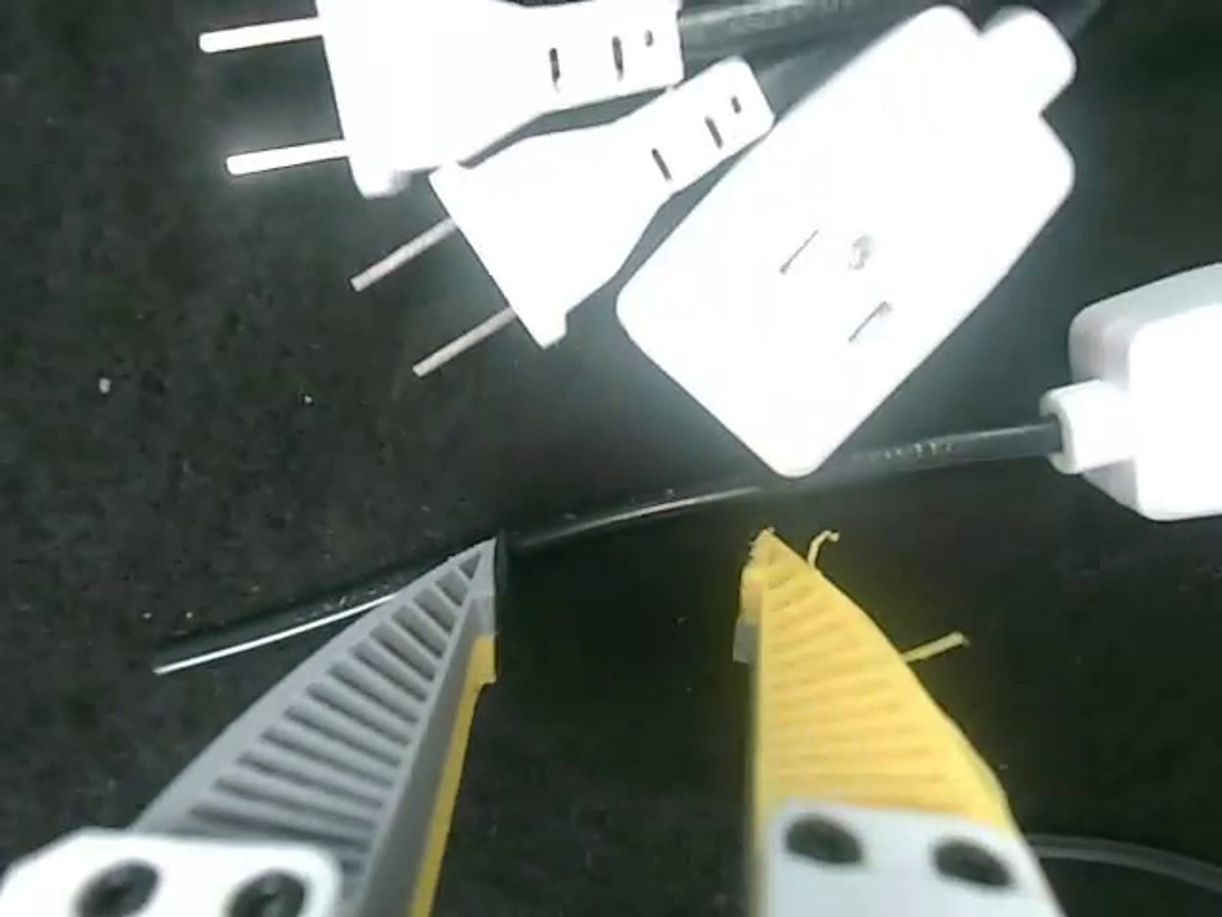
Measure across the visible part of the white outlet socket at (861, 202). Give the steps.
True size: about 3.2 cm
Edge pixels: (780, 123), (971, 310)
Size in the image = sqrt((971 - 780)^2 + (310 - 123)^2) = 267 px
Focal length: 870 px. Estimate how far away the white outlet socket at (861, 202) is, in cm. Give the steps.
Distance from the camera = focal length * true size / size in the image = 870 * 3.2 / 267 = 10.4 cm
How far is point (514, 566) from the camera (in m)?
0.13
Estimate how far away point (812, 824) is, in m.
0.08
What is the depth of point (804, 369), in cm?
10.5
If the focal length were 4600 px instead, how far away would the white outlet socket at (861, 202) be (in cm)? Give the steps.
Distance from the camera = focal length * true size / size in the image = 4600 * 3.2 / 267 = 55.1 cm
